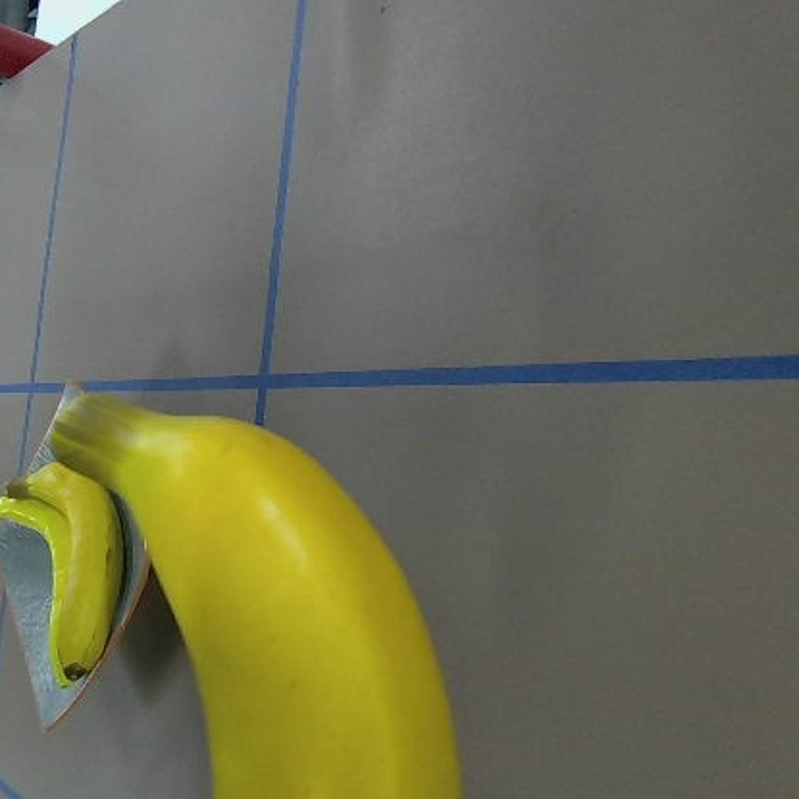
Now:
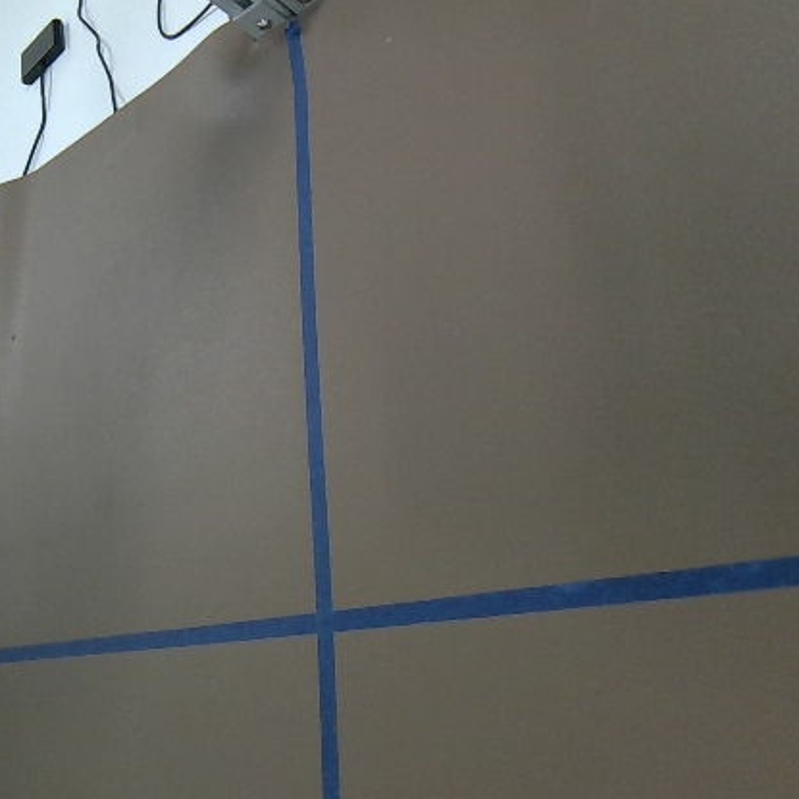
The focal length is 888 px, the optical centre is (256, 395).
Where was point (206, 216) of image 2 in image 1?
out of view
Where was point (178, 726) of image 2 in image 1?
[656, 470]
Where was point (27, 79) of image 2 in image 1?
out of view
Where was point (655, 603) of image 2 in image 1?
out of view
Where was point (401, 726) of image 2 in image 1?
out of view
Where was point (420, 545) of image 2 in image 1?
out of view
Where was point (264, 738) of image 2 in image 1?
out of view
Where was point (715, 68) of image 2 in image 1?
out of view
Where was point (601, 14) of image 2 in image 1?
out of view
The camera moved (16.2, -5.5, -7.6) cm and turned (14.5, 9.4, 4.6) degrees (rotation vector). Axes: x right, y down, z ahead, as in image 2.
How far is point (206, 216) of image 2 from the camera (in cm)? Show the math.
Match in image 1: out of view, so can't triangulate
Estimated depth ≈ 57.4 cm
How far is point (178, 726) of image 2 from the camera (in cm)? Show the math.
Match in image 1: (656, 470)
Lens distortion: small
Corrected for the turn = (656, 470) rotated by (-14.5, -9.4, -4.6) degrees = (519, 668)
Disparity in x = 519 - 178 = 341 px
Pixels from centre = 519 - 256 = 263 px
Depth = (focal length · move right - pixels from centre · move ahead) / disparity = (888 · 16.2 - 263 · (-7.6)) / 341 = (14385.6 - (-1998.8)) / 341 = 16384.4 / 341 = 48.0 cm
